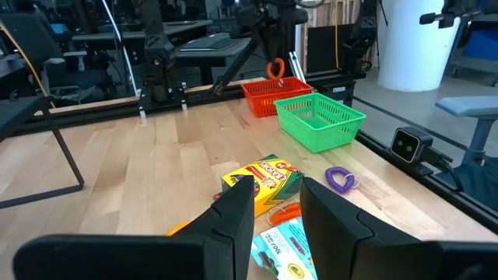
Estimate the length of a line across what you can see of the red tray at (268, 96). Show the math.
Physical size ≈ 15.6 cm
Edge pixels: (247, 101), (311, 90)
Size in pixels = √((311 − 247)² + (101 − 90)²) = 65 px
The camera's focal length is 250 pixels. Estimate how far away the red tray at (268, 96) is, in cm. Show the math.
Distance = focal length × physical size ÷ size in pixels = 250 × 15.6 ÷ 65 = 60.0 cm
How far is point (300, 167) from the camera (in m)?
0.43
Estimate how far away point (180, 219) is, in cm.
34.0
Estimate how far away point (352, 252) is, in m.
0.06
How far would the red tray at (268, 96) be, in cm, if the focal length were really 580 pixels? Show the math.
Distance = focal length × physical size ÷ size in pixels = 580 × 15.6 ÷ 65 = 139.2 cm
